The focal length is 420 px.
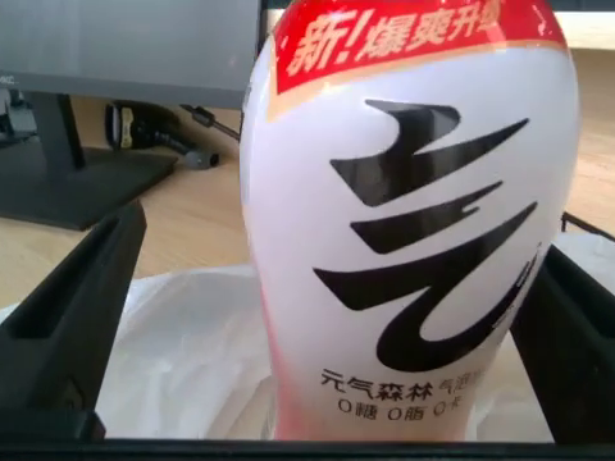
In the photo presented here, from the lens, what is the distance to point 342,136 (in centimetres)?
6.4

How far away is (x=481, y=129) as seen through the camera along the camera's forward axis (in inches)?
2.47

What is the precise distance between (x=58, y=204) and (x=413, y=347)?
391 millimetres

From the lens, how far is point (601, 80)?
316 millimetres

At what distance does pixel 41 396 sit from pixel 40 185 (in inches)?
16.49

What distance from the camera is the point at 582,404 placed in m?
0.081

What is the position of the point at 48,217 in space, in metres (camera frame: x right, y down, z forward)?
(-0.228, -0.012, 0.353)

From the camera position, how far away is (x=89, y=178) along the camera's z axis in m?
0.426

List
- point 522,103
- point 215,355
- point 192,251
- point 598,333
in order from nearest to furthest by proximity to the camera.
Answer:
point 522,103
point 598,333
point 215,355
point 192,251

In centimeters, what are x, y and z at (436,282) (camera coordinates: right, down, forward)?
(2.1, 0.9, 7.1)

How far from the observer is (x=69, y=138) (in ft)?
1.415

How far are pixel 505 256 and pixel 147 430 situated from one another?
0.134 metres

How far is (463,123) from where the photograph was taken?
0.204 feet

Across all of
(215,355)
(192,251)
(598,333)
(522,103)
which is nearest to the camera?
(522,103)

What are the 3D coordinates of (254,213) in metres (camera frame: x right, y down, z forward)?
(-0.010, -0.003, 0.077)

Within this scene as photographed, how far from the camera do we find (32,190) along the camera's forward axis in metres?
0.397

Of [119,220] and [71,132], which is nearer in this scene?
[119,220]

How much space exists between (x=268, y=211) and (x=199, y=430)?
4.76 inches

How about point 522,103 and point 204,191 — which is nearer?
point 522,103

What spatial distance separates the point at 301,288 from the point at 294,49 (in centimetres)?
4.1

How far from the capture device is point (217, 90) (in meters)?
0.335

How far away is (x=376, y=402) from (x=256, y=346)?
9.0cm
